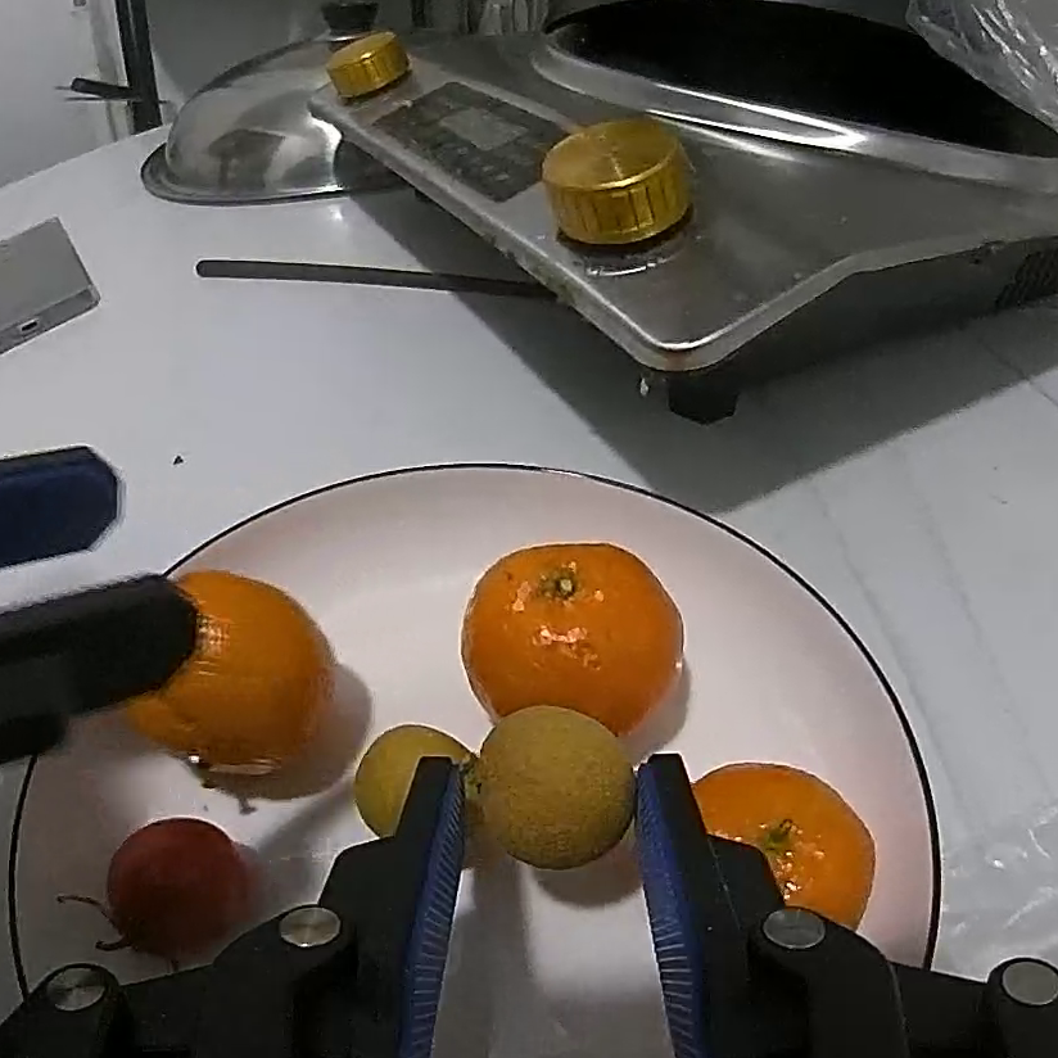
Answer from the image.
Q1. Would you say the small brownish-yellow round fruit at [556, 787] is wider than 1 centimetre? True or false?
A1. True.

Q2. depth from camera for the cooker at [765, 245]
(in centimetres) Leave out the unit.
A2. 18.7

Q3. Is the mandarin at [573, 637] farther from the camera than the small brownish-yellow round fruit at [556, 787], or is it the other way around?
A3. mandarin

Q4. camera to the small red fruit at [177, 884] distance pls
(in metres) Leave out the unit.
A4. 0.123

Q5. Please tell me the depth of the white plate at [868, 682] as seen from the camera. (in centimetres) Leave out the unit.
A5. 15.1

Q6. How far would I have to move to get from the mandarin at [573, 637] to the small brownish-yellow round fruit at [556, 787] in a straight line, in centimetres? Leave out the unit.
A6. 3.6

